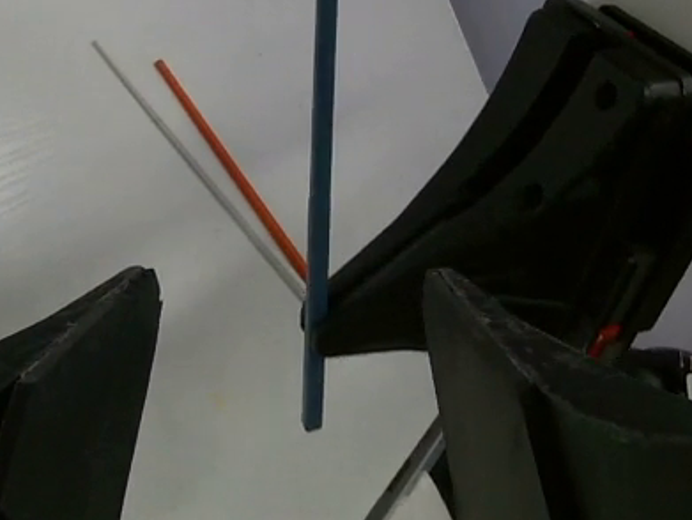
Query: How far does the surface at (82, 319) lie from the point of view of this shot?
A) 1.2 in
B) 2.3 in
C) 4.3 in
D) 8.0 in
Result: C
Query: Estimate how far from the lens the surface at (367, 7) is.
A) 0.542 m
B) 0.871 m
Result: A
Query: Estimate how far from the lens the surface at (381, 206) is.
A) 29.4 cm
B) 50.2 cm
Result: B
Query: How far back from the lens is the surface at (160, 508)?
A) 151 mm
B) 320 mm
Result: B
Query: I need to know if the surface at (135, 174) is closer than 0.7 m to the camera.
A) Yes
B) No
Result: A
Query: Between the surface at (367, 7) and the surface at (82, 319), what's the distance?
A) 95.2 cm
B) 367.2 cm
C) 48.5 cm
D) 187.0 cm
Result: C
